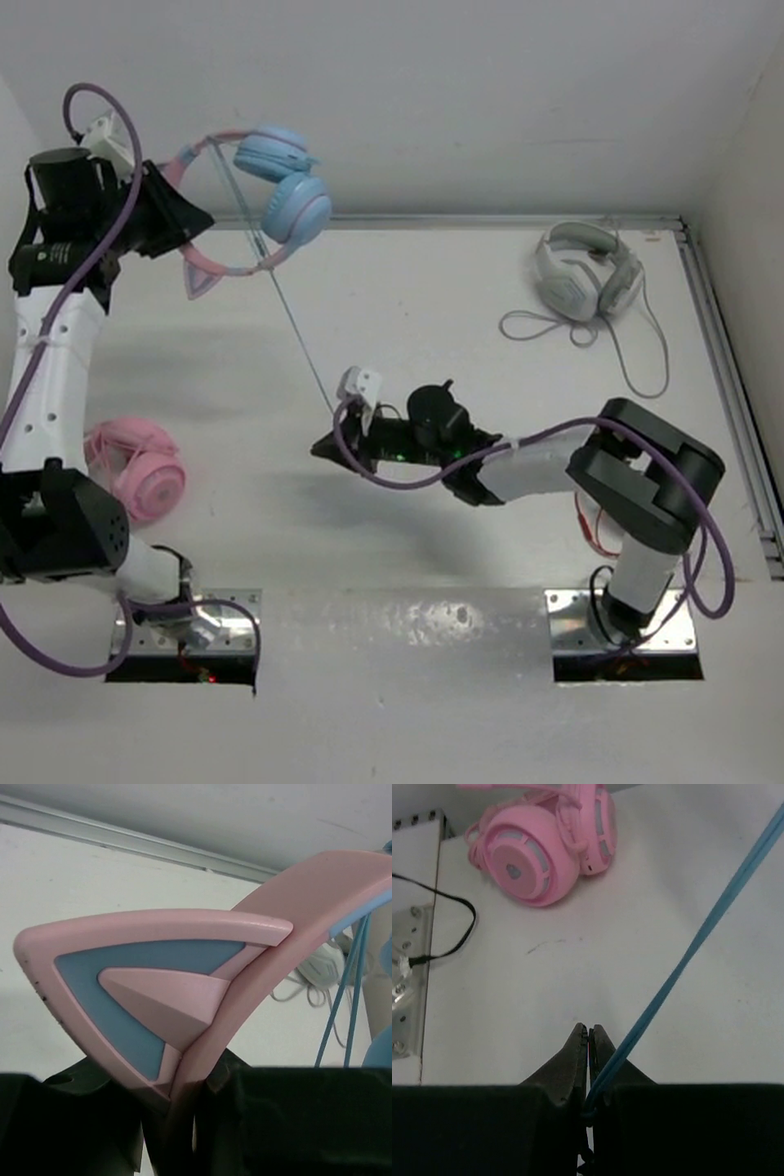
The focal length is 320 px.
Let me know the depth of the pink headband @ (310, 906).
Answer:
7.3 cm
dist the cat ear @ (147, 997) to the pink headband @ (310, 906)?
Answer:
4.2 cm
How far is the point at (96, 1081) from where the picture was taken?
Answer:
6.8 cm
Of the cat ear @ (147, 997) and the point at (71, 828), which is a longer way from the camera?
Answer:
The point at (71, 828)
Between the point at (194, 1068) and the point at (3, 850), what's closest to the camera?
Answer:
The point at (194, 1068)
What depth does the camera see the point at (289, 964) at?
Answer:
7.0 cm
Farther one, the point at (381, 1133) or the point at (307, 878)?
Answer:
The point at (307, 878)
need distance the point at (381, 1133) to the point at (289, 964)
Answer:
4.3 cm
